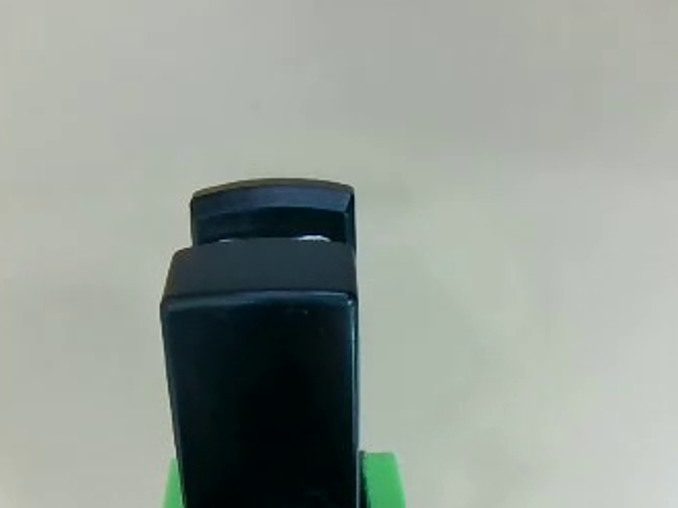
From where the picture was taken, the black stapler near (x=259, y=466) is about 10.0 centimeters away.
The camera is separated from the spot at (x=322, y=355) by 9.5 centimeters.
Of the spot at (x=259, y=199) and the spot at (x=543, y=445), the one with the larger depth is the spot at (x=543, y=445).
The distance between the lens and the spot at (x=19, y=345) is 34.0 centimeters.
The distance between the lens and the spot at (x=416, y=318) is 37.1 centimeters.
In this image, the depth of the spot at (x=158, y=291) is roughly 34.5 centimeters.
